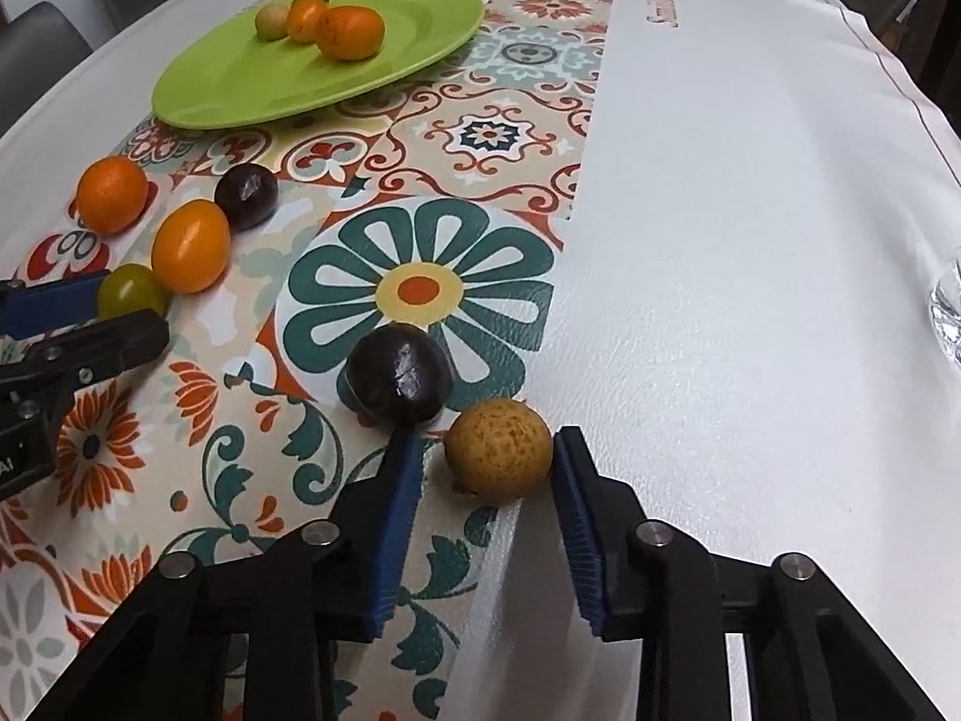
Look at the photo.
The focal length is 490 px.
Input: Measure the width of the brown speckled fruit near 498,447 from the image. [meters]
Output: about 0.023 m
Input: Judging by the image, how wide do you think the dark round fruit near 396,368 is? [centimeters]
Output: about 2.6 cm
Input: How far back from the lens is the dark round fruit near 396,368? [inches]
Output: about 4.7 in
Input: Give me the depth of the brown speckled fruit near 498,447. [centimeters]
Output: about 10.4 cm
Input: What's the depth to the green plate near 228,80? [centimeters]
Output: about 25.8 cm
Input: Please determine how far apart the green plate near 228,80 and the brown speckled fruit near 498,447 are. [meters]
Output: about 0.287 m
